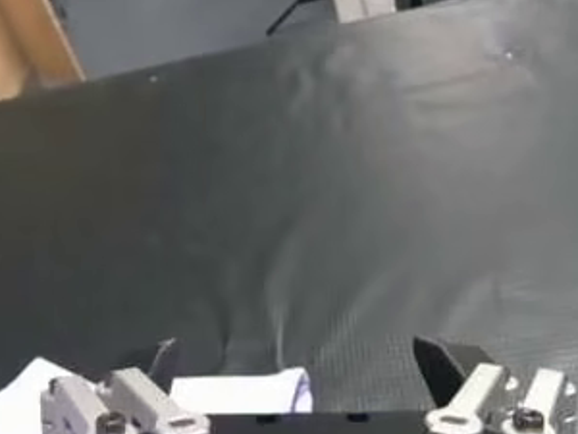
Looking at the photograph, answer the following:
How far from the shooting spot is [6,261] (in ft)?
1.332

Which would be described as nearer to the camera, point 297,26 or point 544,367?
point 544,367

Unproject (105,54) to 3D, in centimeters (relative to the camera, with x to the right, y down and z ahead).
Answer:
(-82.1, -72.0, 277.5)

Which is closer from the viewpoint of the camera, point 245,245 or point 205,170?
point 245,245

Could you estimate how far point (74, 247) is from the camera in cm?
39.8

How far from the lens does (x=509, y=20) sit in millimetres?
468

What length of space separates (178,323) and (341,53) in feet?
0.873

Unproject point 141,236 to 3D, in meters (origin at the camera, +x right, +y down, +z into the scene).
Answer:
(-0.092, 0.012, 0.390)

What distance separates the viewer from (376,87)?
0.446 meters

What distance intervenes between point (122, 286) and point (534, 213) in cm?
22.7

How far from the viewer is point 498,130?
1.242 feet

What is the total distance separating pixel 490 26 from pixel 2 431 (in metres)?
0.410

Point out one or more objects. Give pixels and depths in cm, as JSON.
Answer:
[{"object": "shirt", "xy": [237, 394], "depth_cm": 28.5}]

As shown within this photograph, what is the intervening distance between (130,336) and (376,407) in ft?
0.449

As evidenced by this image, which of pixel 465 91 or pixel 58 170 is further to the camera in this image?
pixel 58 170

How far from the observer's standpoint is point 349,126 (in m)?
0.421

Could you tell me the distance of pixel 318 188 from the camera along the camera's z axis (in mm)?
383

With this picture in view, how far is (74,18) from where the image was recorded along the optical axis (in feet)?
10.699
